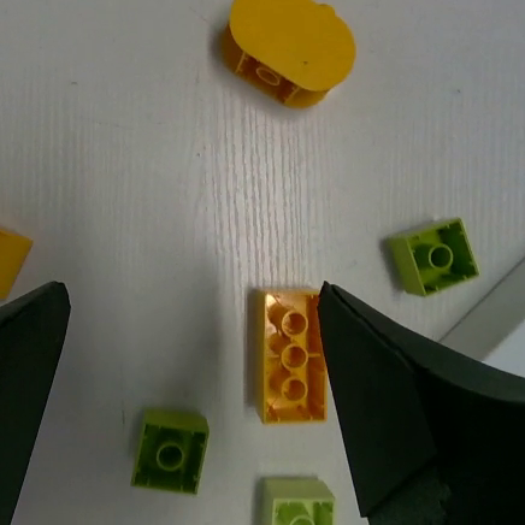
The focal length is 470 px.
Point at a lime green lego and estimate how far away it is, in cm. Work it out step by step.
Location: (432, 254)
Edge pixels: (398, 269), (469, 246)
Size in the image = √((469 - 398)² + (269 - 246)²) = 75 px
Real size ≈ 3.6 cm
Depth = focal length · real size / size in the image = 470 · 3.6 / 75 = 22.6 cm
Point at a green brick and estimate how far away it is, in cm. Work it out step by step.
Location: (293, 501)
Edge pixels: (263, 501), (334, 501)
Size in the image = 334 - 263 = 71 px
Real size ≈ 3.5 cm
Depth = focal length · real size / size in the image = 470 · 3.5 / 71 = 23.2 cm
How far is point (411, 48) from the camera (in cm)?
25.5
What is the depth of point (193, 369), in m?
0.24
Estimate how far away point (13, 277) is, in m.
0.23
